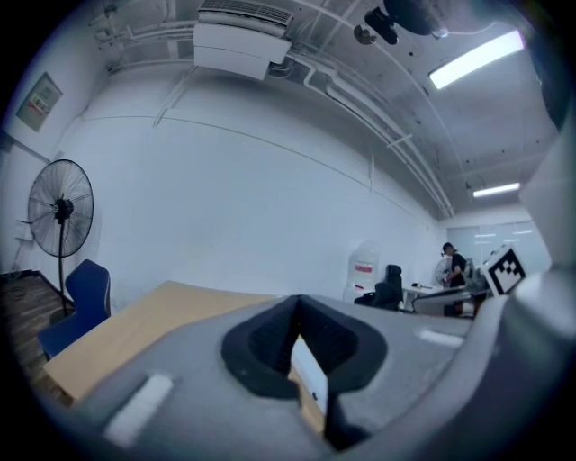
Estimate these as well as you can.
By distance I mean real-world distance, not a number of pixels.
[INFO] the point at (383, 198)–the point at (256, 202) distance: 1.89 m
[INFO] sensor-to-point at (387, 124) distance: 1.32 m
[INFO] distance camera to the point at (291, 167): 1.27 m
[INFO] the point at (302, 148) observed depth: 1.35 m
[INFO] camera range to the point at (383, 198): 1.86 m
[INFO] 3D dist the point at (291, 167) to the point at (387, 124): 1.50 m
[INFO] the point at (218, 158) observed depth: 1.02 m
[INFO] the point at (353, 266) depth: 1.41 m
